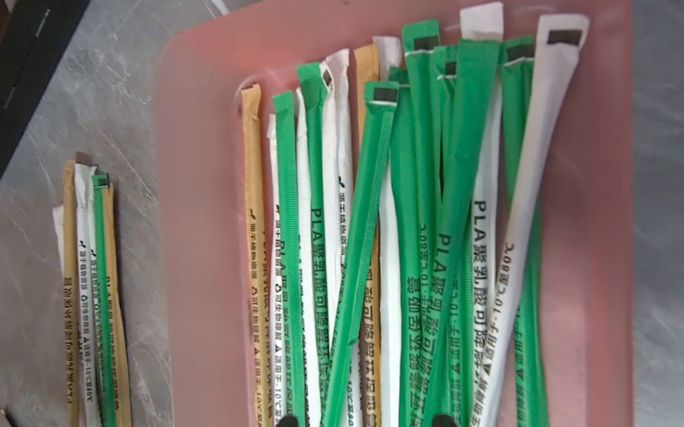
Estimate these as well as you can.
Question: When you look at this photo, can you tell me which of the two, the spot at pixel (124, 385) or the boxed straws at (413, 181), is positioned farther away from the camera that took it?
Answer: The spot at pixel (124, 385)

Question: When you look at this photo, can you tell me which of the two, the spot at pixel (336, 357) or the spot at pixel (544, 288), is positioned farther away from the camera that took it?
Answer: The spot at pixel (336, 357)

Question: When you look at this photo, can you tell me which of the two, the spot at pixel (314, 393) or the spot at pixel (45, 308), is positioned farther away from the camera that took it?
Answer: The spot at pixel (45, 308)

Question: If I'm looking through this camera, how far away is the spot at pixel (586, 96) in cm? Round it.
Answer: 13 cm

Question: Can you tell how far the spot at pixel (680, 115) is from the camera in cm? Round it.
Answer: 12 cm

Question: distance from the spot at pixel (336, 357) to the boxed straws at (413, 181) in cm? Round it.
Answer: 8 cm

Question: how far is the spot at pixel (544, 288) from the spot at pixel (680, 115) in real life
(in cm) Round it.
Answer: 7 cm

